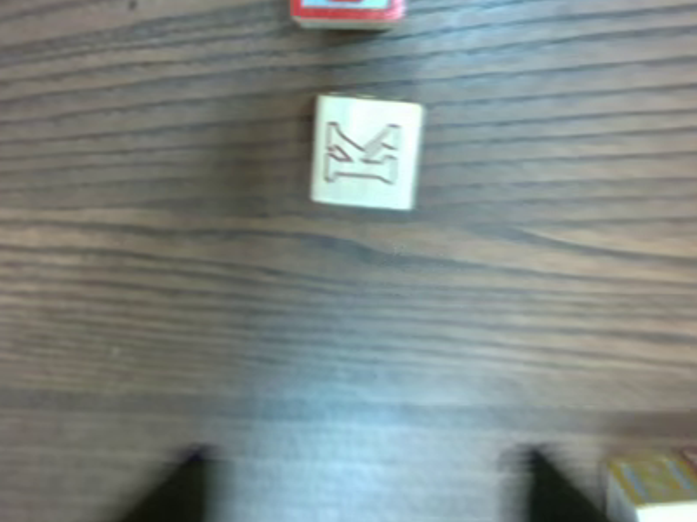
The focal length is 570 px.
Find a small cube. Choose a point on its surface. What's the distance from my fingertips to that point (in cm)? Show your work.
Where the fingertips would meet: pixel (352, 474), depth ≈ 9.5 cm
Small cube: pixel (365, 127), depth ≈ 15.7 cm
Ahead = object depth − fingertip depth = 15.7 − 9.5 = 6.2 cm
Right of the fingertips ≈ 0.3 cm
Down from the fingertips ≈ -7.4 cm
Distance = √(ahead² + right² + down²) = √(6.2² + 0.3² + (-7.4)²) = 9.7 cm
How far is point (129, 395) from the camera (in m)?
0.22
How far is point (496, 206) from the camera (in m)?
0.20
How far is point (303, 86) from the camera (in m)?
0.18
